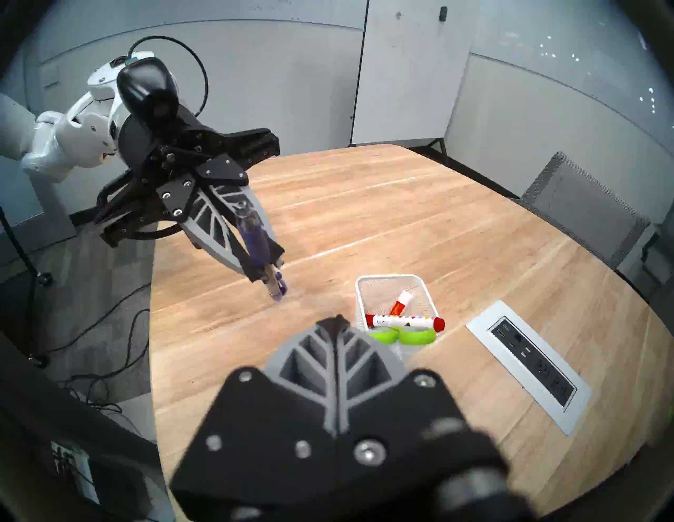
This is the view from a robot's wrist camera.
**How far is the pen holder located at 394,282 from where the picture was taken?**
approximately 14.0 in

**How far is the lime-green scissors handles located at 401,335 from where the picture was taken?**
approximately 8.6 in

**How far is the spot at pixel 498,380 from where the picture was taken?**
approximately 14.2 in

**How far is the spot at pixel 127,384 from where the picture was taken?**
approximately 35.8 in

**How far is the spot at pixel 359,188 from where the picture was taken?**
approximately 30.1 in

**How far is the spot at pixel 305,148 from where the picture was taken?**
approximately 87.1 in

